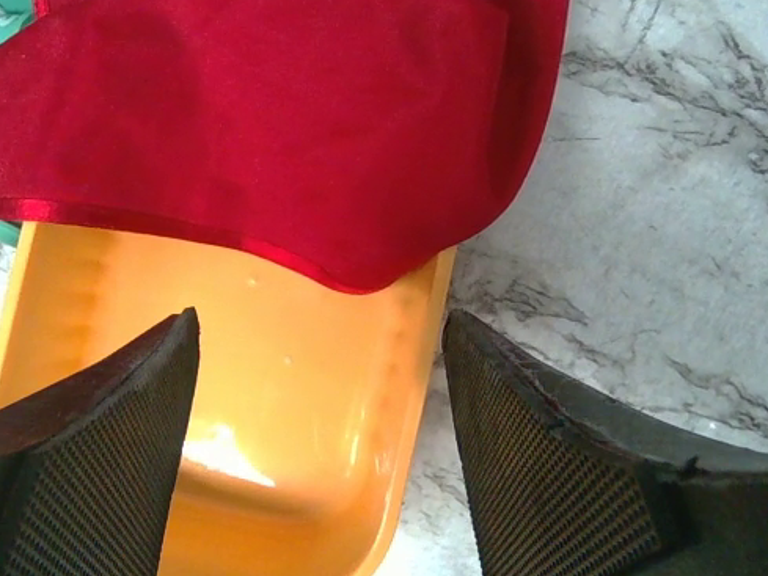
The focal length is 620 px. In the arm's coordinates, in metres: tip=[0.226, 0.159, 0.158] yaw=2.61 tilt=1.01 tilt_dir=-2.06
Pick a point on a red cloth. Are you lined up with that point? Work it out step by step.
Red cloth: at (297, 71)
Going straight down, the gripper lands at: (342, 334)
Error right in the image ≈ -0.012 m
Error up in the image ≈ 0.102 m
Image right, in the arm's axes = (cos(yaw), sin(yaw)) = (cos(2.61), sin(2.61)) = (-0.862, 0.507)
Image up, in the arm's axes = (-sin(yaw), cos(yaw)) = (-0.507, -0.862)
Move = error right × image right + error up × image up = -0.012 × (-0.862, 0.507) + 0.102 × (-0.507, -0.862) = (-0.041, -0.094) m
Target = tip + move = (0.226, 0.159) + (-0.041, -0.094) = (0.185, 0.065) m
Length of the move = √((-0.041)² + (-0.094)²) = 0.103 m
Lined up (within 0.02 m)? 0.103 ≥ 0.02, so no
